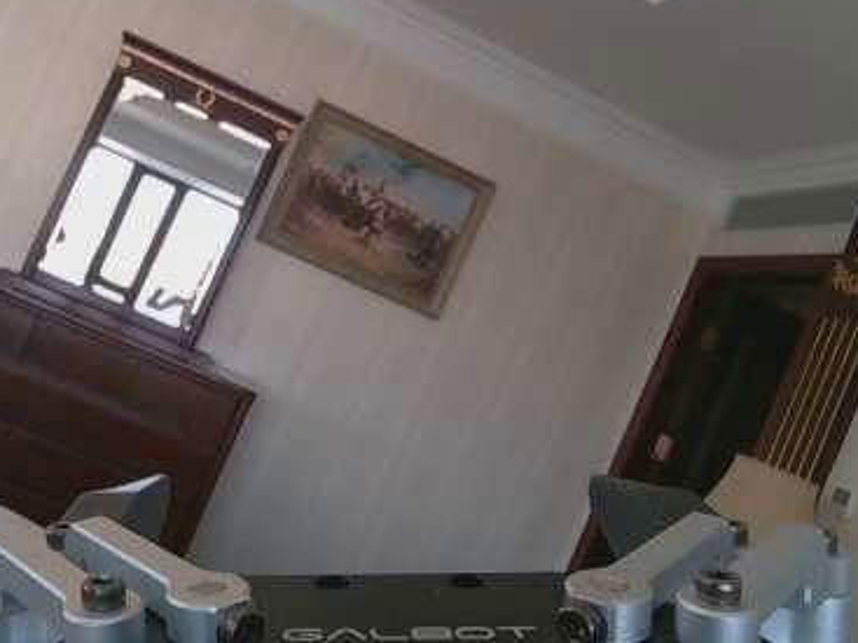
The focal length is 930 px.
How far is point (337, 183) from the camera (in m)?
3.65
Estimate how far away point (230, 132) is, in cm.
354.0
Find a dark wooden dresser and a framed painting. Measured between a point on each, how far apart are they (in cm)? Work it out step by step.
Dark wooden dresser: pixel (8, 398), depth ≈ 299.8 cm
Framed painting: pixel (377, 211), depth ≈ 368.4 cm
Offset in the image plane ≈ 140.3 cm
Depth offset = 368.4 - 299.8 = 68.6 cm
Straight-line distance = √(offset in the image plane² + depth offset²) = √(140.3² + 68.6²) = 156.2 cm
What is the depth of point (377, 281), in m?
3.69
